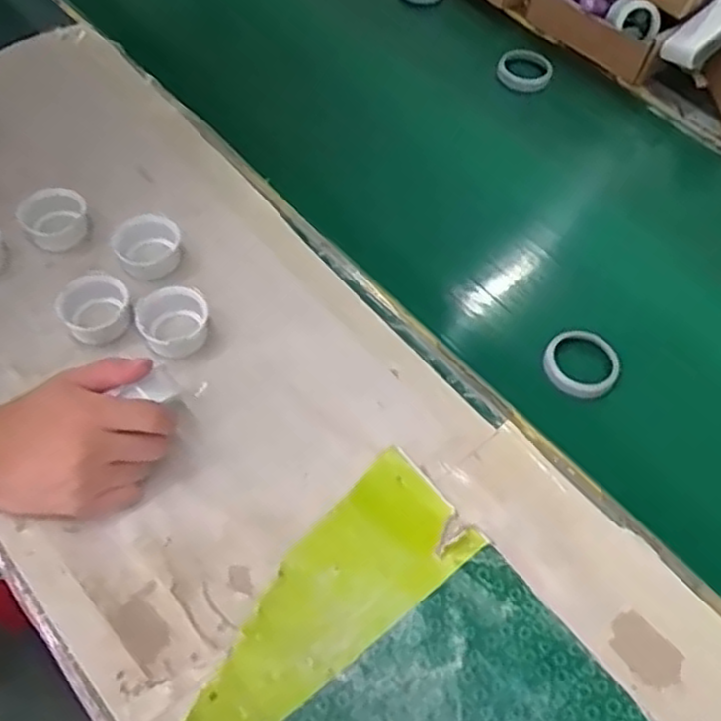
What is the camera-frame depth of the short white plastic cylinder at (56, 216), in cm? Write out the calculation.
Edge pixels: (15, 215), (88, 215)
Actual span parallel to the image plane ≈ 6.4 cm
Apparent span = 88 − 15 = 73 px
Focal length ≈ 750 px
Distance = focal length × actual span ÷ apparent span = 750 × 6.4 ÷ 73 = 65.8 cm
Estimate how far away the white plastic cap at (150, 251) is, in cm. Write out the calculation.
Edge pixels: (111, 246), (181, 246)
Actual span parallel to the image plane ≈ 6.0 cm
Apparent span = 181 − 111 = 70 px
Distance = focal length × actual span ÷ apparent span = 750 × 6.0 ÷ 70 = 64.3 cm
